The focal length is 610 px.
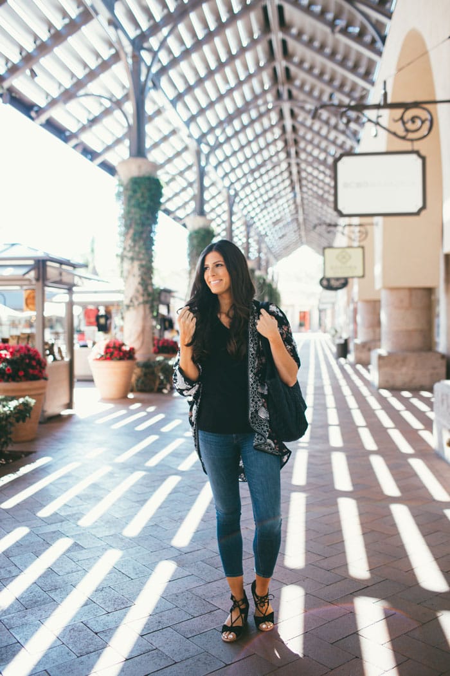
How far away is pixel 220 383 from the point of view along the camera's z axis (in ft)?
7.67

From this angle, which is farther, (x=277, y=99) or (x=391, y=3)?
(x=277, y=99)

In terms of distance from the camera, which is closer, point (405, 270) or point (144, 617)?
point (144, 617)

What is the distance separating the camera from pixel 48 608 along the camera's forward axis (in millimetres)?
2633

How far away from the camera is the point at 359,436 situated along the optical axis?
673 cm

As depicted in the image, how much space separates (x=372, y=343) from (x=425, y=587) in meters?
14.8

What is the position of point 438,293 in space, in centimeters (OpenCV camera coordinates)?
(421, -88, 1207)

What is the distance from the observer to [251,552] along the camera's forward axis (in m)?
3.28

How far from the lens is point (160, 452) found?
588cm

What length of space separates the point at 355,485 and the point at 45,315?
18.4 ft

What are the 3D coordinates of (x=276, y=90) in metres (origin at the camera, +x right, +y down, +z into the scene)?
(1.43, -6.93, 17.12)

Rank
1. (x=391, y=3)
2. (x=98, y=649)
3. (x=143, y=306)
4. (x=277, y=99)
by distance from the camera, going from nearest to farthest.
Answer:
(x=98, y=649), (x=391, y=3), (x=143, y=306), (x=277, y=99)

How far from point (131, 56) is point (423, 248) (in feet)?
20.2

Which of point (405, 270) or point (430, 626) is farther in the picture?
point (405, 270)

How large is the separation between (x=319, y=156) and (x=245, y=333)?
22.1 meters

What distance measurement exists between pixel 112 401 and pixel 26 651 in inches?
301

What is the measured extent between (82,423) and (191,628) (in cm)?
541

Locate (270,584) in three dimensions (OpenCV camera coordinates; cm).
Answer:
(22, 117, 290)

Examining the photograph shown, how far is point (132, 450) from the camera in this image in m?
5.98

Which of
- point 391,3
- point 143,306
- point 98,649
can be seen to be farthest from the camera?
point 143,306

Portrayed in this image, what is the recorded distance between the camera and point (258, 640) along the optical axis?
234cm

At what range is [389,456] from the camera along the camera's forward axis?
562 cm

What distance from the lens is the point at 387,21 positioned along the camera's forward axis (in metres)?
9.46
